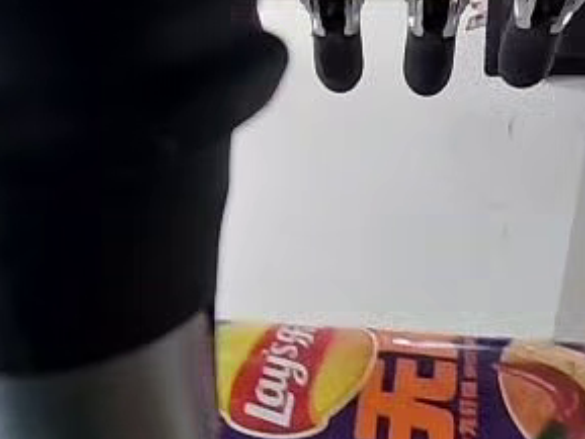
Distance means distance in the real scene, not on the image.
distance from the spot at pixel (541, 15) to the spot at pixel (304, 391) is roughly 11.5 cm
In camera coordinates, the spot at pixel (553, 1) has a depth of 14.9 cm.
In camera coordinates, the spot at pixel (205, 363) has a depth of 7.7 cm.
